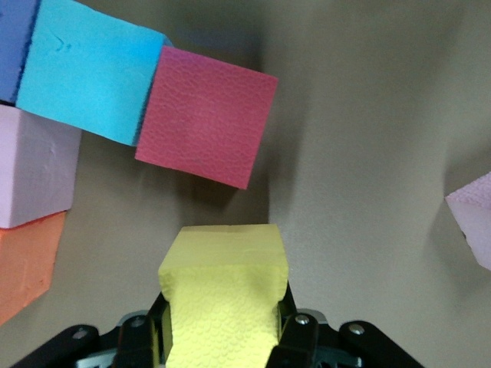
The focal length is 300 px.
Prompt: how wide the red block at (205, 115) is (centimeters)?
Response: approximately 6cm

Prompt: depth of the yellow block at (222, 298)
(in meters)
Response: approximately 0.13m

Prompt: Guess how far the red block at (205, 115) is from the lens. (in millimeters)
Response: approximately 150mm

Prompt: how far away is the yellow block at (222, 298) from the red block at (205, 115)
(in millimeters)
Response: approximately 88mm

